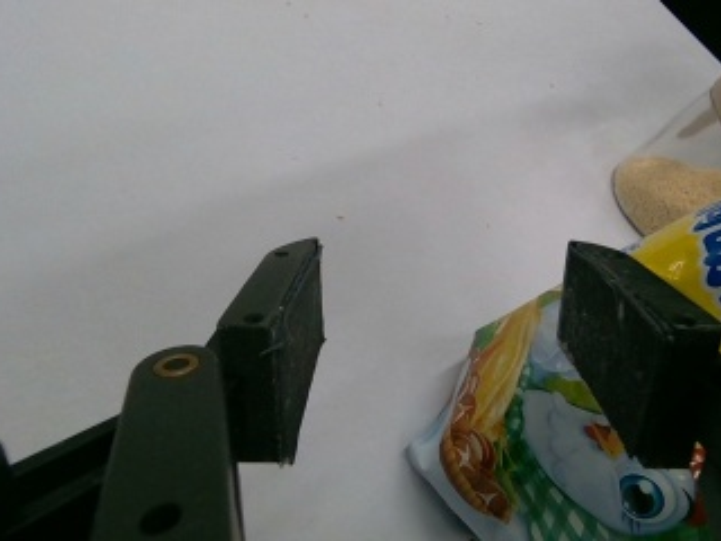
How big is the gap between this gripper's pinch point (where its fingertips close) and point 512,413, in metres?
0.059

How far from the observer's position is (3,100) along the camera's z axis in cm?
19.5

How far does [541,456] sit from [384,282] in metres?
0.101

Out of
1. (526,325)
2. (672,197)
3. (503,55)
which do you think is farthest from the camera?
(503,55)

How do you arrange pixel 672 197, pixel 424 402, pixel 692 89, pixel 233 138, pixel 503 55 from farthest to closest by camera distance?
pixel 692 89
pixel 503 55
pixel 672 197
pixel 233 138
pixel 424 402

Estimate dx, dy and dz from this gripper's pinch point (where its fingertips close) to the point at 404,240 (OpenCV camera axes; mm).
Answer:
(3, -16, 119)

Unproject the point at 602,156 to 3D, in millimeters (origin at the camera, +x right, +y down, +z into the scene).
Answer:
(167, -78, 325)

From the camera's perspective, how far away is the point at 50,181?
0.186 metres

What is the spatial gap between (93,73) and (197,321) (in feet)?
0.398

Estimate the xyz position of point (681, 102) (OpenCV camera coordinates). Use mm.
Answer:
(282, -147, 407)

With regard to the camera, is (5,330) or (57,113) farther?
(57,113)

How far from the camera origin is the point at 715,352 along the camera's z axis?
0.066 metres

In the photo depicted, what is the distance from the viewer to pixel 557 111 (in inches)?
13.06

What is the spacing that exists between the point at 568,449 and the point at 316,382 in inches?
3.59

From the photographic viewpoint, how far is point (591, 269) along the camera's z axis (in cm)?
8.9

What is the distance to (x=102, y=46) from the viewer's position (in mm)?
224

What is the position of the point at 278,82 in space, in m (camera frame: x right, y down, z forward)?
(-0.041, -0.095, 0.250)

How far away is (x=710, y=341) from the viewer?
0.066 meters

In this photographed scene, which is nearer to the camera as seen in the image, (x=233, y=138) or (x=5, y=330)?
(x=5, y=330)

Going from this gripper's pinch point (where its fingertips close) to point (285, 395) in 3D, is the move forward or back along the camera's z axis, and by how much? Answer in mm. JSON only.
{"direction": "back", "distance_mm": 34}

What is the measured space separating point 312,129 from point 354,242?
6.5 centimetres

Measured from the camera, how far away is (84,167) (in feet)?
0.632

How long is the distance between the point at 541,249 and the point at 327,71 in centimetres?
15.1

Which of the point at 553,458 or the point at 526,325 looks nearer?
the point at 553,458

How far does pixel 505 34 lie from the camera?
356 mm

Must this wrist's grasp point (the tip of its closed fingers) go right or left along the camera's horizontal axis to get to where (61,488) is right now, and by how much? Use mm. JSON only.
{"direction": "left", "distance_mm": 55}
